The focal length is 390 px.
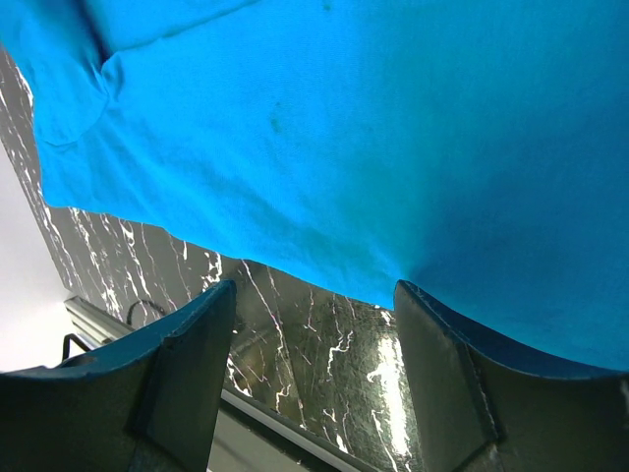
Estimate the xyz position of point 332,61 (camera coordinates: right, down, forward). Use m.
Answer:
(0.005, -0.068, 0.146)

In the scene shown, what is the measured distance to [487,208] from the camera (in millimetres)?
127

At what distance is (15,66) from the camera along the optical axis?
0.415 metres

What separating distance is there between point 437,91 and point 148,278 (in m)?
0.331

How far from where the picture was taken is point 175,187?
249 mm

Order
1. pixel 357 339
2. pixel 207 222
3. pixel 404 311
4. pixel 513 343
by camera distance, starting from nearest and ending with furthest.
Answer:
pixel 513 343 → pixel 404 311 → pixel 357 339 → pixel 207 222

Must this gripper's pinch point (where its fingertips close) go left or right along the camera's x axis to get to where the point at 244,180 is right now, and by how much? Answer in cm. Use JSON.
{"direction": "left", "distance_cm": 3.7}

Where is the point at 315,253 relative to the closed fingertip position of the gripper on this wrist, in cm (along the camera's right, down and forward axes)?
(0.1, -1.3, 3.6)

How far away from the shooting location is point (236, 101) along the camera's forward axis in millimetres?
186

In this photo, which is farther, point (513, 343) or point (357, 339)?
point (357, 339)

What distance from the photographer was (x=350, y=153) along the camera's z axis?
0.155 meters

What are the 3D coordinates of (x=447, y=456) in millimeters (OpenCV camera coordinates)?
(31, 52, 91)

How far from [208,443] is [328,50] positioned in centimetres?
14.1

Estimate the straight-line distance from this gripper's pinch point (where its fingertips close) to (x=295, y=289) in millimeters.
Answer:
72

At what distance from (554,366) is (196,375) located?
0.083 m

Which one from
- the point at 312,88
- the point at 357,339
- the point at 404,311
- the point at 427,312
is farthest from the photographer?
the point at 357,339

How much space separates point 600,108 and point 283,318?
0.187m

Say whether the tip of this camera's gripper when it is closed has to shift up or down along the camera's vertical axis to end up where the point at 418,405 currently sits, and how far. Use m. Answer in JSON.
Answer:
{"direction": "down", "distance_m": 0.031}

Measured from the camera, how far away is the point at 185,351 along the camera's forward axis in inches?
3.68

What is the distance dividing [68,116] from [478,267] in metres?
0.338

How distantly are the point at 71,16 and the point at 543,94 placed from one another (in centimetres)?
28.9

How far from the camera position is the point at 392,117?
139 mm

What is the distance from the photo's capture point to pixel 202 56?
0.623 ft

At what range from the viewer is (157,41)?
212 mm

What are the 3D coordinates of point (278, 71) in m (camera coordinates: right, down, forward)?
(-0.017, -0.072, 0.163)

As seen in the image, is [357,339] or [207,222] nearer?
[357,339]
